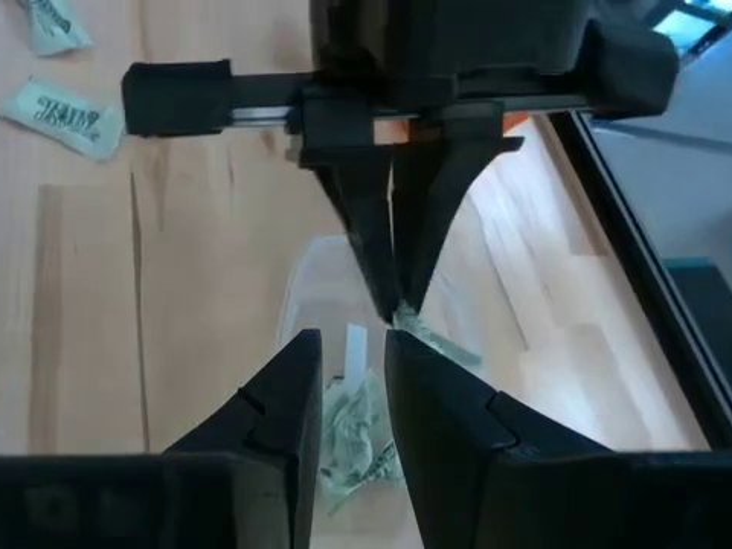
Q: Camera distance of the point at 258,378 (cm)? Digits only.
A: 8.0
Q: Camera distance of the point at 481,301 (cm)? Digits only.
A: 32.6
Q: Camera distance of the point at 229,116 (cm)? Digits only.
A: 14.9
